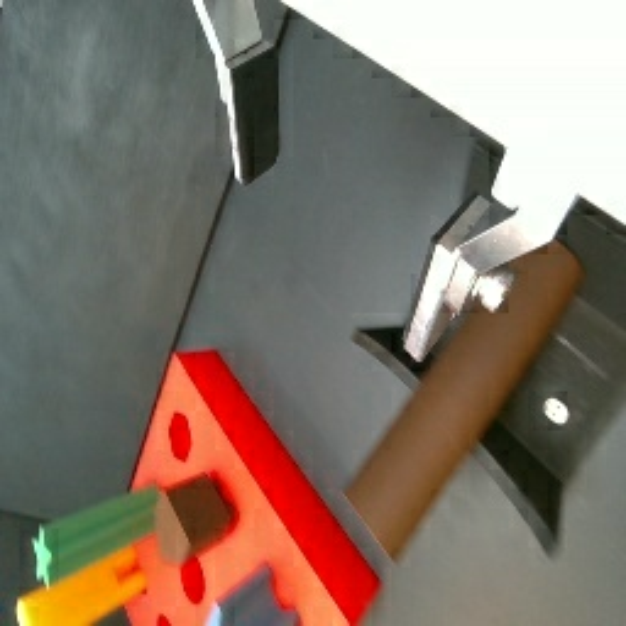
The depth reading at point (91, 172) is 36.1 centimetres.
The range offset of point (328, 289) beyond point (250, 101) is 15.9 centimetres.
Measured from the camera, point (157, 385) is 45.2 centimetres away.
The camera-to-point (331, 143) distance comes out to 31.6 centimetres.
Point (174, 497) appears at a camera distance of 28.8 centimetres.
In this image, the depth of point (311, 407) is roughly 32.9 centimetres.
